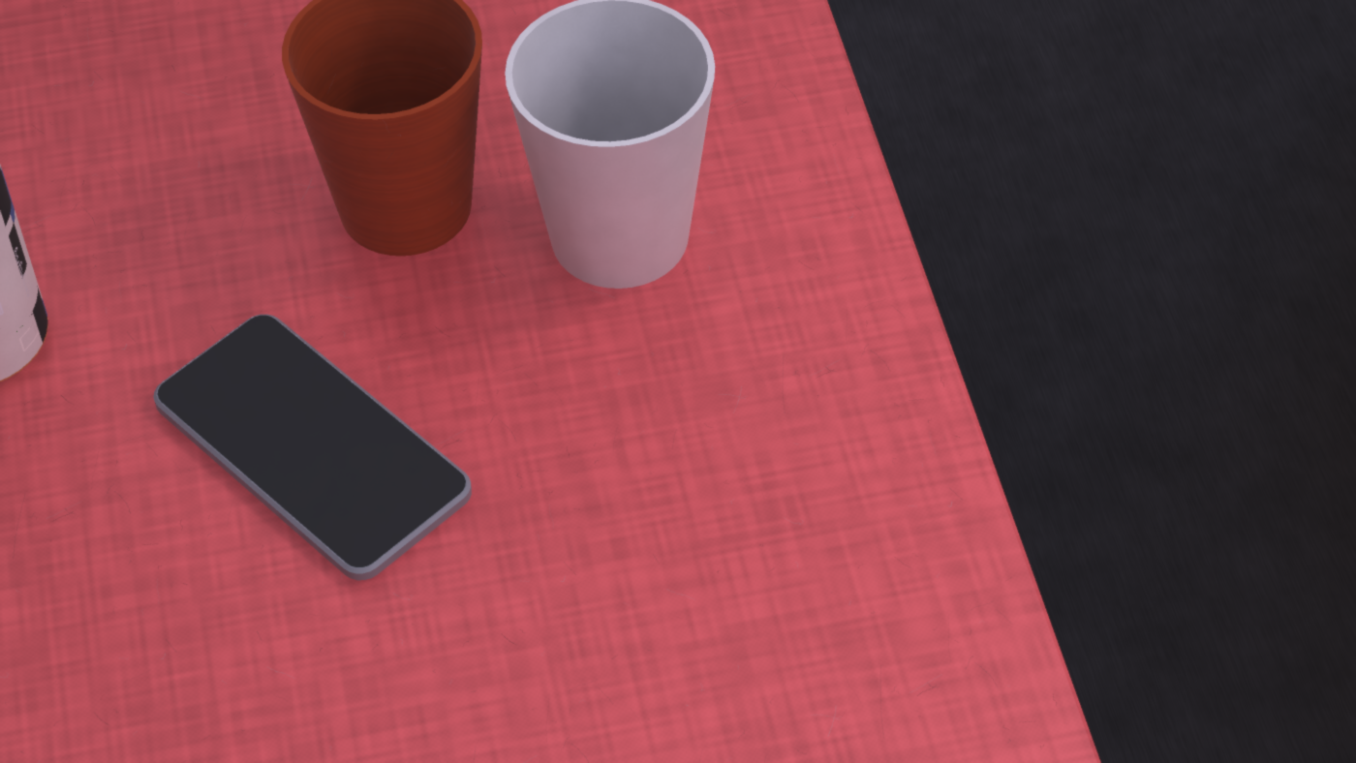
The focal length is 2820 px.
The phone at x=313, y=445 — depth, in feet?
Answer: 4.0
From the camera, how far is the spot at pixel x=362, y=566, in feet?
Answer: 3.9
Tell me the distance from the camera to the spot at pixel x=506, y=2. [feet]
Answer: 4.6
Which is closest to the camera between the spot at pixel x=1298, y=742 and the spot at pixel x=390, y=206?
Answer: spot at pixel x=390, y=206
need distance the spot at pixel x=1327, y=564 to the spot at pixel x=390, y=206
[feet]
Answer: 4.1
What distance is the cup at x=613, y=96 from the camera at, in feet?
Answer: 4.2
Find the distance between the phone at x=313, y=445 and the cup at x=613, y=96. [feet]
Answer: 0.7
